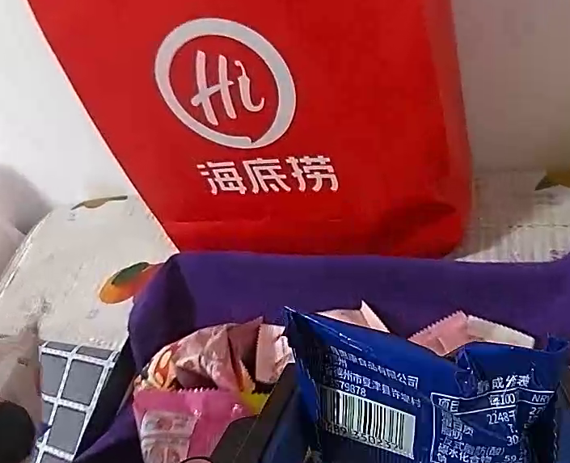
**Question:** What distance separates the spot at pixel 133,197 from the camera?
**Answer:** Around 51.6 centimeters.

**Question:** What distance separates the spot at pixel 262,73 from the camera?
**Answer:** Around 24.3 centimeters.

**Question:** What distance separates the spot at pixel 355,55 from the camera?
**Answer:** Around 22.1 centimeters.

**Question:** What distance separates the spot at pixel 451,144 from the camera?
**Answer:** Around 26.0 centimeters.

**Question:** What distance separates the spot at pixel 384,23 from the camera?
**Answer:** Around 20.6 centimeters.

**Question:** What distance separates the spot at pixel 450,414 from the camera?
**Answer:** Around 9.2 centimeters.

